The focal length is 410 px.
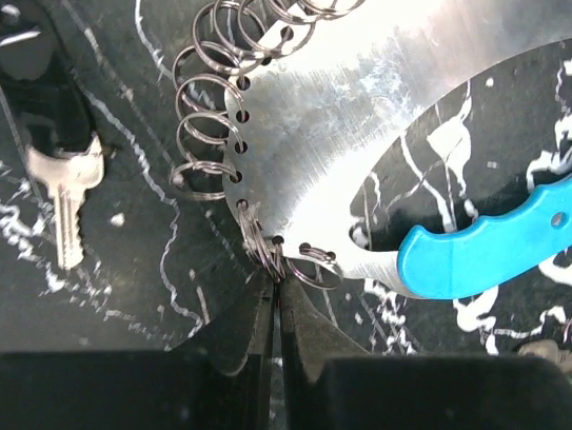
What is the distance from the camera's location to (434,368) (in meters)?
0.033

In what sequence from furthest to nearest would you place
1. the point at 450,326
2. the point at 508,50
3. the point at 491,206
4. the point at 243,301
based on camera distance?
the point at 450,326 → the point at 491,206 → the point at 508,50 → the point at 243,301

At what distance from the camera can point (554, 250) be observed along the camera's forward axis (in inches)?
6.18

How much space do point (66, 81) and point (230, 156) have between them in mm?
55

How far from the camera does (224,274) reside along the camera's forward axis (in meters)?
0.159

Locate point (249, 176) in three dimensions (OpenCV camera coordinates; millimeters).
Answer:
(-13, -13, 142)

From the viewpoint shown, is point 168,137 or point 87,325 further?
point 87,325

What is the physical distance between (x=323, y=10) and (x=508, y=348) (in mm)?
163

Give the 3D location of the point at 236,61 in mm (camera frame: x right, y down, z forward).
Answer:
(-15, -47, 129)

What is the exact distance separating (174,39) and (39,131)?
5.3 cm

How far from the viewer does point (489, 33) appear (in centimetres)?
13.2

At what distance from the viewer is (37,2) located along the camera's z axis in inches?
4.76

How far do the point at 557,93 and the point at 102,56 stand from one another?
0.496ft

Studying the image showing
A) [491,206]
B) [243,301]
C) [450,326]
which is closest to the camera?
[243,301]

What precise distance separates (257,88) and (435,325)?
0.123m

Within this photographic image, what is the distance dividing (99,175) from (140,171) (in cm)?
1.3

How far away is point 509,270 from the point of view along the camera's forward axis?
15.8cm

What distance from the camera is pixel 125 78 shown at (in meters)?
0.130

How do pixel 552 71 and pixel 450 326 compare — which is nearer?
pixel 552 71

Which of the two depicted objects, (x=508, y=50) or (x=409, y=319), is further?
(x=409, y=319)

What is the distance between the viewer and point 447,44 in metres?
0.132

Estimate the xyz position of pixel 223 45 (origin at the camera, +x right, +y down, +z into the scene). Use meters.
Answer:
(-0.019, -0.052, 0.128)

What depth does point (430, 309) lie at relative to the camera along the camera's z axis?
0.173 metres
